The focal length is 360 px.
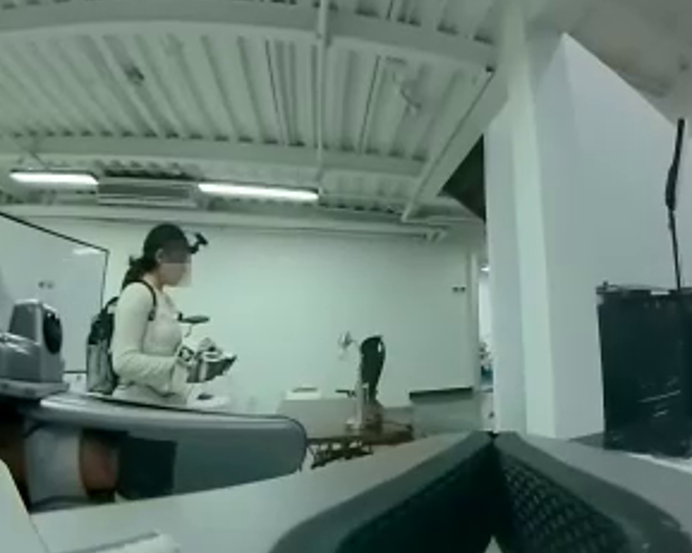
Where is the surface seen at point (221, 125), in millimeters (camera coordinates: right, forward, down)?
(-1148, 3207, -1280)

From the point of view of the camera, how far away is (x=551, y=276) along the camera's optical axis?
1.157 metres

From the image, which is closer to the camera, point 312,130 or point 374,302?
point 312,130

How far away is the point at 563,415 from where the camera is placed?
1075 millimetres

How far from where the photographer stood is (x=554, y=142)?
4.098 feet

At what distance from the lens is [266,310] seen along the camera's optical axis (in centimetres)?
462.7

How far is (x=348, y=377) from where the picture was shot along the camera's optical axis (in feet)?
14.918

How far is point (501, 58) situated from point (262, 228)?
3.591m

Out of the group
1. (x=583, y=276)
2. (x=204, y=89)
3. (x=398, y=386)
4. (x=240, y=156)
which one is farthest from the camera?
(x=398, y=386)

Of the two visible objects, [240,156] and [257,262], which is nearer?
[240,156]

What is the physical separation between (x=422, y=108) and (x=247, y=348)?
11.023 feet

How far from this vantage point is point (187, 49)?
7.464ft

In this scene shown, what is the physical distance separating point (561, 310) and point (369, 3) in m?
1.859

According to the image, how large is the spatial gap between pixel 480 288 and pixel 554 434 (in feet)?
12.021

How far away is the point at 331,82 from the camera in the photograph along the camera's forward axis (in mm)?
2505

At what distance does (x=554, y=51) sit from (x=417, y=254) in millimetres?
3527

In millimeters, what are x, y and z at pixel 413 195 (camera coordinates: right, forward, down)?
(676, 3766, -865)

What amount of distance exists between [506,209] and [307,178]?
229.4cm

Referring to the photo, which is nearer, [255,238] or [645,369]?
[645,369]

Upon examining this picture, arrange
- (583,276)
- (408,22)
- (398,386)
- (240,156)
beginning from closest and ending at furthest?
1. (583,276)
2. (408,22)
3. (240,156)
4. (398,386)

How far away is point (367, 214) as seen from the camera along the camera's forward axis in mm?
4718

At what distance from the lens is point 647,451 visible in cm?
55.1

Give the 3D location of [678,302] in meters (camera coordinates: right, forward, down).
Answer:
(1.597, 1.263, 0.158)
